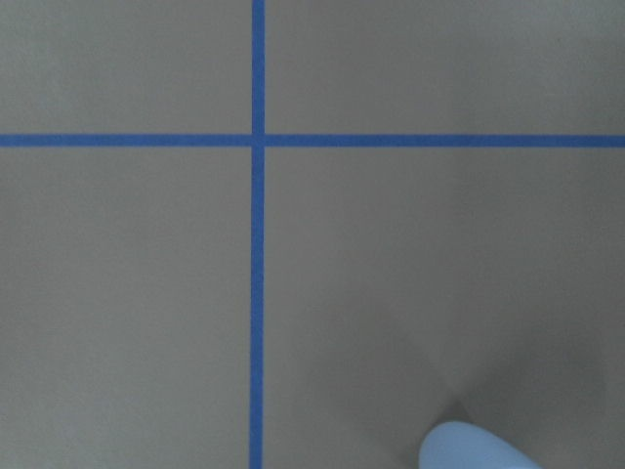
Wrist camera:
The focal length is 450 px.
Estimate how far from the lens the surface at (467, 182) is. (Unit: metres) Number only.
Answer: 0.35
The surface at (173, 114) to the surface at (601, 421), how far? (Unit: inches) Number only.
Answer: 16
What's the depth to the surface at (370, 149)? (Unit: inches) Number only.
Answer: 14
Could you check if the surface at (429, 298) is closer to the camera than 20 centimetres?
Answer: No.
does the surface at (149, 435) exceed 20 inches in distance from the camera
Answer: No.
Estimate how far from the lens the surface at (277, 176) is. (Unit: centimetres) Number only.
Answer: 35
